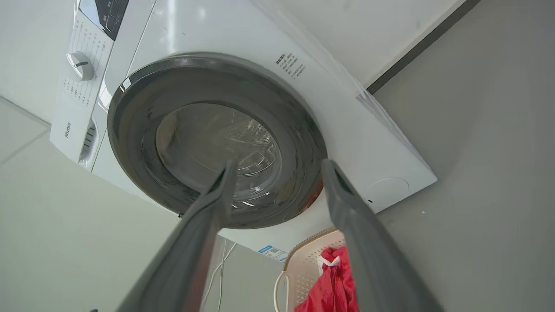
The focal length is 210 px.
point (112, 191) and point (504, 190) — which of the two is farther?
point (112, 191)

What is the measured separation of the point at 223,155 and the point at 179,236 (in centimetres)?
50.0

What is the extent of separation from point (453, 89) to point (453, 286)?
22.65 inches

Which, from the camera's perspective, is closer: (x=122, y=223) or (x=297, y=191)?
(x=297, y=191)

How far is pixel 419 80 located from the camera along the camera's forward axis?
2.657ft

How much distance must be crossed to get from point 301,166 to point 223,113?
0.212m

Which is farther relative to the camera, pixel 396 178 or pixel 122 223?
pixel 122 223

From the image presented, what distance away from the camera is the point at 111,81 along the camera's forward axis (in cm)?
41.2

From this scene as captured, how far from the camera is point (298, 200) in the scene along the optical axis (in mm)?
516

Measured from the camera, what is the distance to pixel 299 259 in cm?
62.8

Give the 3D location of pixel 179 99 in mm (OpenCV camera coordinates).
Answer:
(-181, -102, 400)

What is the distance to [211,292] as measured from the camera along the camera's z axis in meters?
1.222

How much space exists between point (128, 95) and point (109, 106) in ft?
0.349

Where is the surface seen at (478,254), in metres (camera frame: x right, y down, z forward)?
(0.407, 0.204, 0.408)

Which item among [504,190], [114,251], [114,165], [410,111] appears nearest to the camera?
[504,190]

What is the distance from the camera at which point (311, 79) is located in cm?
38.2

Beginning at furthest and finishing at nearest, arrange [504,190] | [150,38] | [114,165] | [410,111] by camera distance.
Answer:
1. [410,111]
2. [114,165]
3. [504,190]
4. [150,38]

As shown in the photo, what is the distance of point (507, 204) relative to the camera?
41.1 centimetres

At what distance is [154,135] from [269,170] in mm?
284

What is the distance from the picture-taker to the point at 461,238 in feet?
1.467

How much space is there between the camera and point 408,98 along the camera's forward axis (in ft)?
2.653

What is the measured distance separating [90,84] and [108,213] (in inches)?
35.38

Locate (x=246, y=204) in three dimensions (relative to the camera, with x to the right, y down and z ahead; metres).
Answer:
(-0.082, 0.142, 0.592)
